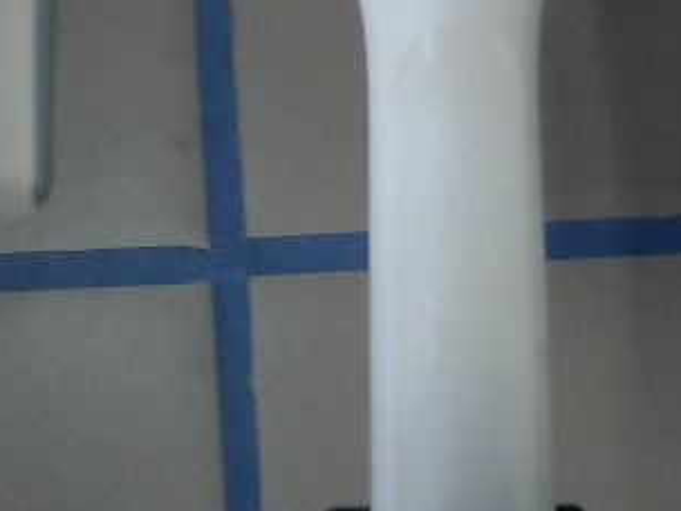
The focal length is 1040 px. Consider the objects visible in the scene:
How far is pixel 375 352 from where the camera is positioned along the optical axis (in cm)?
13.4

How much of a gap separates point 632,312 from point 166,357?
0.121m

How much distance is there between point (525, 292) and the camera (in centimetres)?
13.0

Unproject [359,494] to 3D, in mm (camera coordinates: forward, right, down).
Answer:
(278, 5, 63)

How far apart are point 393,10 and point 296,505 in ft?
0.580

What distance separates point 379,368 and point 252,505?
0.518 feet

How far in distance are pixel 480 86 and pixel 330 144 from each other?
0.131 metres

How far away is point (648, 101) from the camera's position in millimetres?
252

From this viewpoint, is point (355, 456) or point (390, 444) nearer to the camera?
point (390, 444)

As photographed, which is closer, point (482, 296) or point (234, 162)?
point (482, 296)

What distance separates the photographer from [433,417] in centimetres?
12.8

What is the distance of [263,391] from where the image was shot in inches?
10.78

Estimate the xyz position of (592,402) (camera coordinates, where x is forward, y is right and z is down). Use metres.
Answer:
(0.268, 0.065, 0.038)

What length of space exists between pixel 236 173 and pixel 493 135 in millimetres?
140

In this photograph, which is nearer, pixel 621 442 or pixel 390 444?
pixel 390 444

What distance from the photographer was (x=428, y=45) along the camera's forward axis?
131mm

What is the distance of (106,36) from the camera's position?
0.258m

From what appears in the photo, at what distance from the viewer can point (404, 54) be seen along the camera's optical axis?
0.435 feet

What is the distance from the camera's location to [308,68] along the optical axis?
0.256 metres

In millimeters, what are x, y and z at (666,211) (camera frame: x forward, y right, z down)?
(257, 82, -11)

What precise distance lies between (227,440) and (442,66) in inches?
6.64
